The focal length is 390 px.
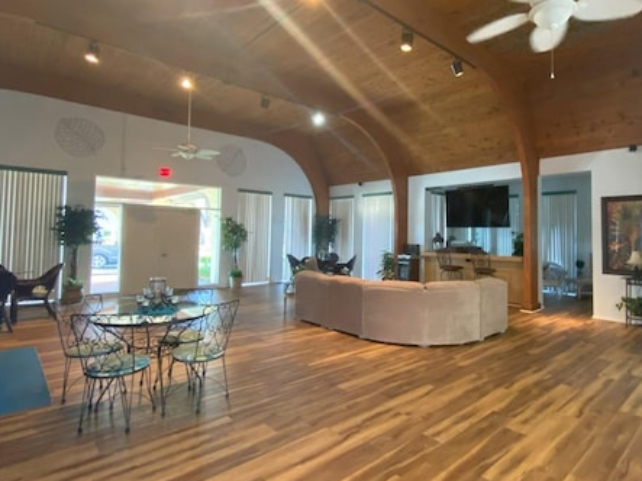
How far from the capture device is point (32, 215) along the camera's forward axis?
322 inches

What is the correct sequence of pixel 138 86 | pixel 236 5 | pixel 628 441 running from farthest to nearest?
pixel 138 86 > pixel 236 5 > pixel 628 441

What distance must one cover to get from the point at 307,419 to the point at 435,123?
21.0 ft

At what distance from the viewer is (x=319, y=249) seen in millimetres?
11617

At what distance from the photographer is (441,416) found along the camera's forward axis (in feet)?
9.97

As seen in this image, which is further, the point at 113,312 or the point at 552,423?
the point at 113,312

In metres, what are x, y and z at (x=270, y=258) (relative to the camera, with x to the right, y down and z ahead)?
(-1.31, 0.46, 11.13)

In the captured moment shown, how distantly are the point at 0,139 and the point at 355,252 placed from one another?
801 cm

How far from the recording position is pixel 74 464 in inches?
107

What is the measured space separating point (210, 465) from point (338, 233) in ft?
30.9

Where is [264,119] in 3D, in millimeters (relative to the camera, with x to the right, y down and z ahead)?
(-1300, -2977, 9553)

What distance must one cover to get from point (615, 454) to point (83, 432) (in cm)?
369

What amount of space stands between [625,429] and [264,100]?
7044 millimetres

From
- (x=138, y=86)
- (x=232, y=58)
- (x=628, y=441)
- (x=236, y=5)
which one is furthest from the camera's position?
(x=138, y=86)

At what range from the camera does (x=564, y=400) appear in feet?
10.5

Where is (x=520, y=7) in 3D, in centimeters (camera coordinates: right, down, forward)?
(241, -280, 422)

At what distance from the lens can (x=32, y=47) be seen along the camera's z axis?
6.68m

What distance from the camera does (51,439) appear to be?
3.07 meters

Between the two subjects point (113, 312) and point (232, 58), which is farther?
point (232, 58)

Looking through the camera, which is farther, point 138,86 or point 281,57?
point 138,86

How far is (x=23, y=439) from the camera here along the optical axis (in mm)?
3089

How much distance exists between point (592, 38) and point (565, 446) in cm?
497

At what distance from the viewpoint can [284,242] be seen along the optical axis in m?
11.5
